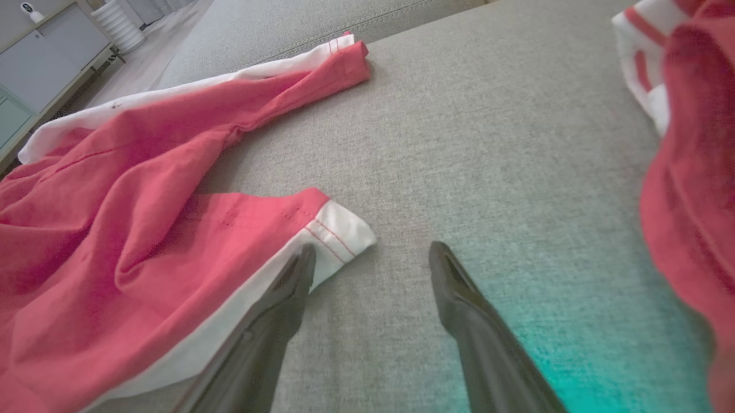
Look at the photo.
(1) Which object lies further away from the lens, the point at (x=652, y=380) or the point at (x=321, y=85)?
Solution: The point at (x=321, y=85).
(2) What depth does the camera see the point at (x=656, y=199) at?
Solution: ~7.6 cm.
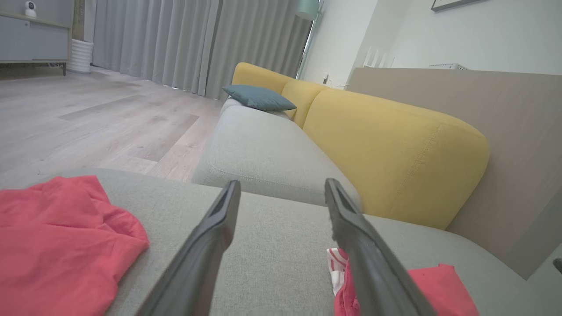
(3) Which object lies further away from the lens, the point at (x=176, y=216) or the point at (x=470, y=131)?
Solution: The point at (x=470, y=131).
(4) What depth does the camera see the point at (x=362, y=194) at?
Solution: ~80.7 cm.
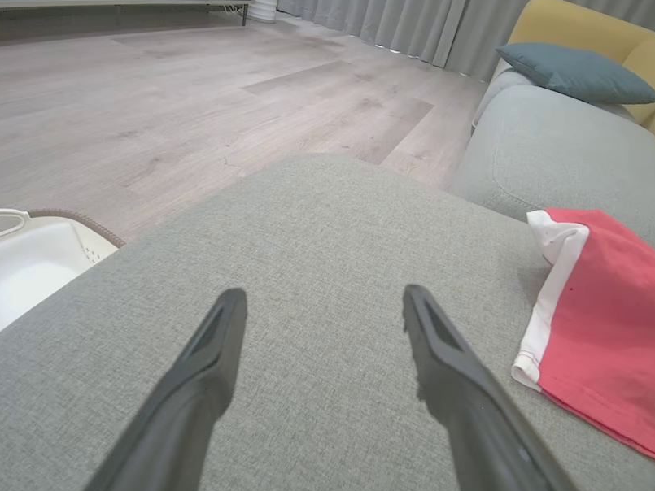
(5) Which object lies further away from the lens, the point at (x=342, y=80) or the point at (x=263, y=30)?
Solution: The point at (x=263, y=30).
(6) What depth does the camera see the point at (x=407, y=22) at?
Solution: ~340.4 cm.
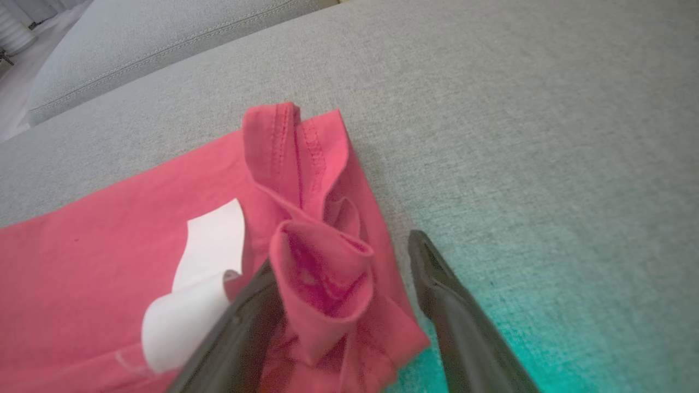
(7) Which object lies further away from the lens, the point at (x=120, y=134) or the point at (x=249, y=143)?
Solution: The point at (x=120, y=134).
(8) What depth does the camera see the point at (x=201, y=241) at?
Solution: ~10.4 cm.
